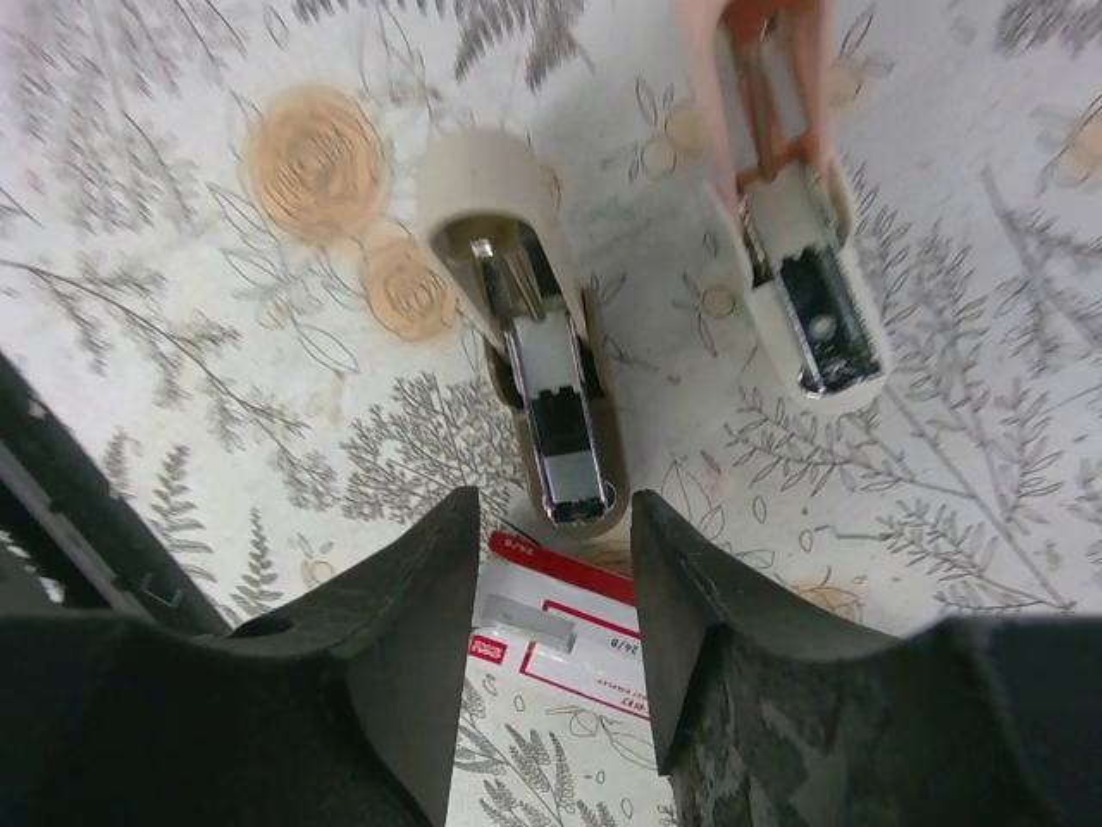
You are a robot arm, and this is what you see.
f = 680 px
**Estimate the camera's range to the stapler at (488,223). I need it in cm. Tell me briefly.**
Along the camera's viewing axis, the stapler at (488,223) is 11.2 centimetres out.

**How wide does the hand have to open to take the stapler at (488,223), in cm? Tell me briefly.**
Side to side, the width of the stapler at (488,223) is about 3.0 centimetres.

